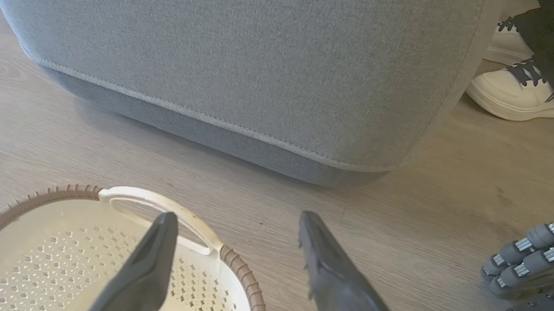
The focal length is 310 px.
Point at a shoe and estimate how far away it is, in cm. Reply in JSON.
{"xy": [511, 91], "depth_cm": 61.1}
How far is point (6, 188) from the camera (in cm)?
42.5
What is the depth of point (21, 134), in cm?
49.0
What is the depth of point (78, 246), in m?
0.29
